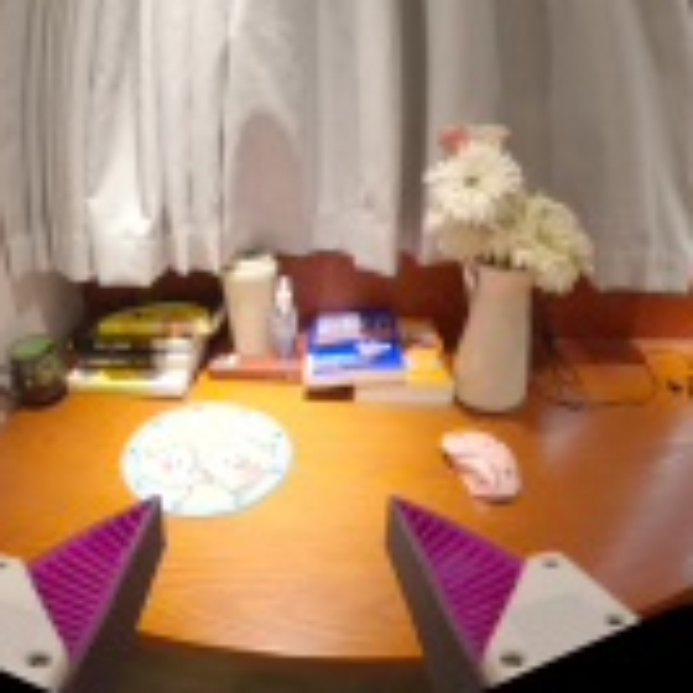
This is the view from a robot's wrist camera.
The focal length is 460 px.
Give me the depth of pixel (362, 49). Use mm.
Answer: 511 mm
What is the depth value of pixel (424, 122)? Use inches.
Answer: 24 in
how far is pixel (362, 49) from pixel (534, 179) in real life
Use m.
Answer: 0.37 m
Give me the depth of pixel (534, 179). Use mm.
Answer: 706 mm
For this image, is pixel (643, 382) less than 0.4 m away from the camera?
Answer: no
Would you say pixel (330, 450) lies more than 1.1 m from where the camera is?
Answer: no
